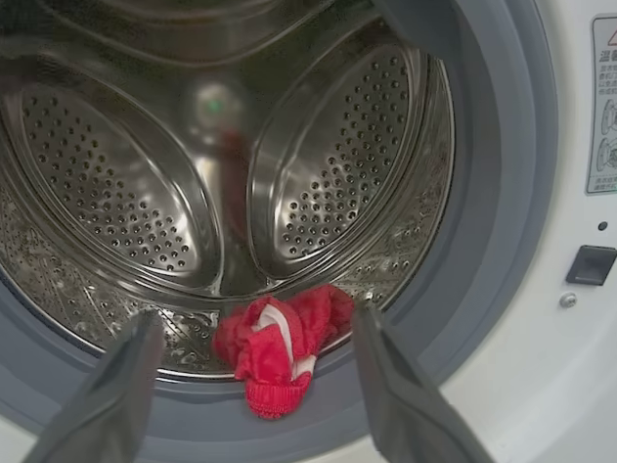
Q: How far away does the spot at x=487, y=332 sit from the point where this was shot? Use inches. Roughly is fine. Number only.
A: 10
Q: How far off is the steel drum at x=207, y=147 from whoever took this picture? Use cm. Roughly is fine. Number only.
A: 54
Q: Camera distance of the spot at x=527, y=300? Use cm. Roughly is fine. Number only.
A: 26
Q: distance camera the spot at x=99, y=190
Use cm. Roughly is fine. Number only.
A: 53
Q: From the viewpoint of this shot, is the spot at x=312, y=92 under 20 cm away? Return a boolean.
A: False
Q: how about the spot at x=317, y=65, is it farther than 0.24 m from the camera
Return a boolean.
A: True
